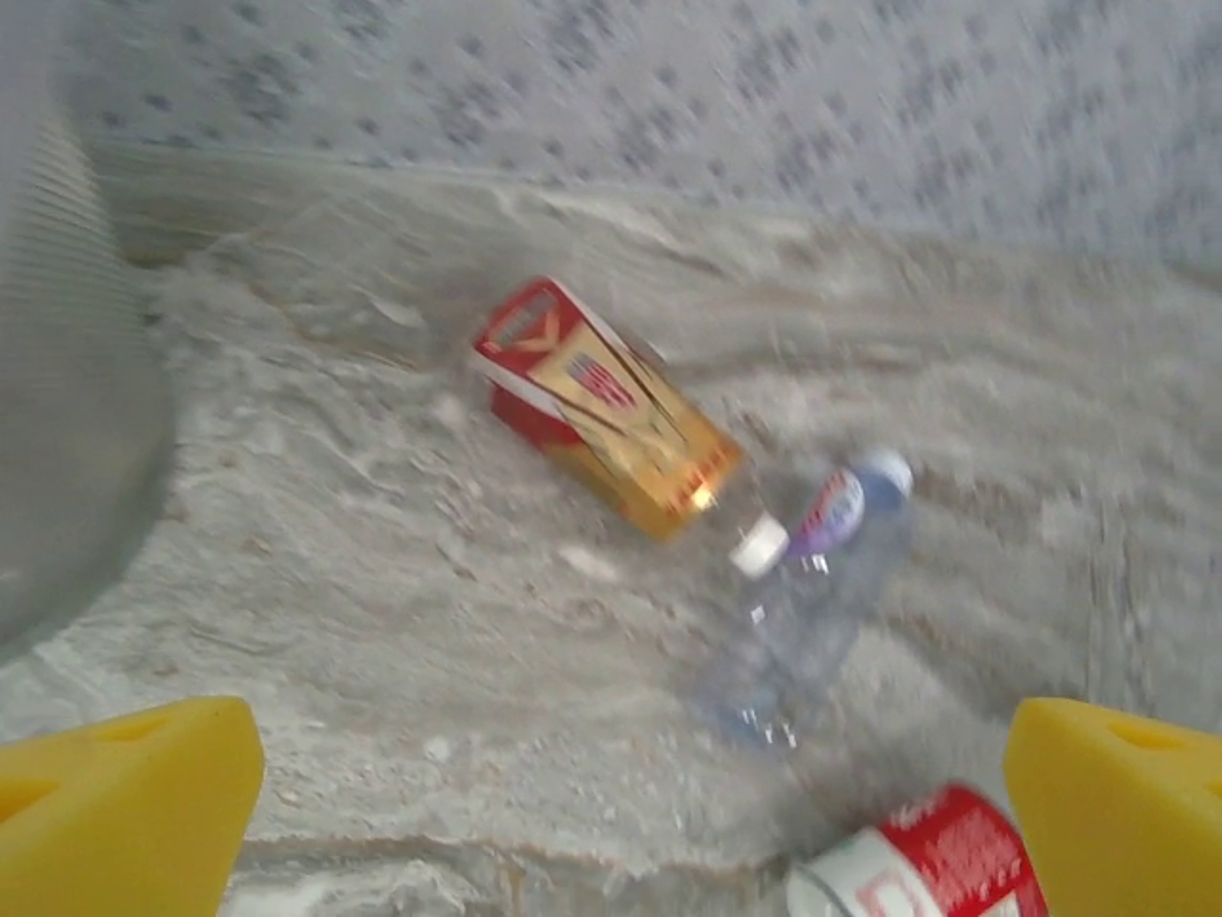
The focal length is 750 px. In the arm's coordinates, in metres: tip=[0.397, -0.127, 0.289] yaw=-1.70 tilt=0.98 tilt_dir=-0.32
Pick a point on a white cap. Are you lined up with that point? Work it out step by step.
White cap: at (760, 545)
Spot straight below the gripper: (465, 835)
Gap right in the picture ≈ 0.127 m
Gap up in the picture ≈ 0.127 m
Picture right, in the arm's axes = (cos(yaw), sin(yaw)) = (cos(-1.70), sin(-1.70)) = (-0.129, -0.992)
Picture up, in the arm's axes = (-sin(yaw), cos(yaw)) = (0.992, -0.129)
Move = gap right * picture right + gap up * picture up = 0.127 * (-0.129, -0.992) + 0.127 * (0.992, -0.129) = (0.110, -0.142) m
Goal = tip + move = (0.397, -0.127) + (0.110, -0.142) = (0.507, -0.269) m
Distance to move = sqrt(0.110^2 + (-0.142)^2) = 0.180 m
Lined up (within 0.02 m)? 0.180 >= 0.02, so no
